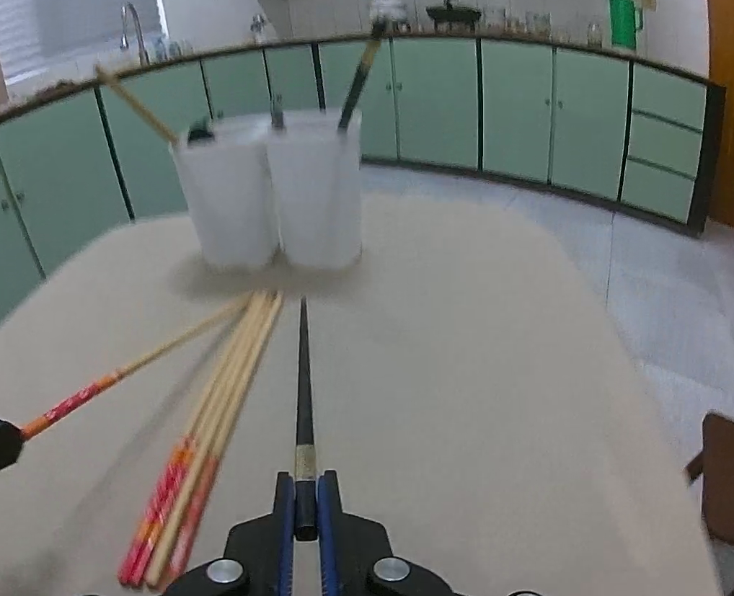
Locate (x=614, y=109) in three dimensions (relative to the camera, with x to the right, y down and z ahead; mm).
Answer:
(1139, -890, 1658)

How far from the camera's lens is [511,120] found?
6.444 feet

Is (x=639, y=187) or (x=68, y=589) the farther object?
(x=639, y=187)

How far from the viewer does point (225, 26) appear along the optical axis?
2.241 m

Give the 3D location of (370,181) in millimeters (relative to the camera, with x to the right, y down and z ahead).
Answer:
(31, -595, 2218)

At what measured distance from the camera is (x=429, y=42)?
194.6 centimetres

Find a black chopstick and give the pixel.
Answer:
[305, 385]

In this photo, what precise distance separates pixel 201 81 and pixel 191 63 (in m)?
0.095

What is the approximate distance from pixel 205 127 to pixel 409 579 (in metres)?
0.377

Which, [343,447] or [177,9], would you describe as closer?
[343,447]

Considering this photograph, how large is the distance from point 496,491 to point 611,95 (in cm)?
206.5

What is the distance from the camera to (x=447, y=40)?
6.215 feet

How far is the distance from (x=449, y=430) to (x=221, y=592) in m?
0.178

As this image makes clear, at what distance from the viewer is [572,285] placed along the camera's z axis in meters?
0.344

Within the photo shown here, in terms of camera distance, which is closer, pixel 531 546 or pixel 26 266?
pixel 531 546

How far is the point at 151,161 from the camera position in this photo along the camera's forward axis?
1.539 meters

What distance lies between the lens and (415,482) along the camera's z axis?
195mm

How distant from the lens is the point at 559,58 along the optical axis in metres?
1.672
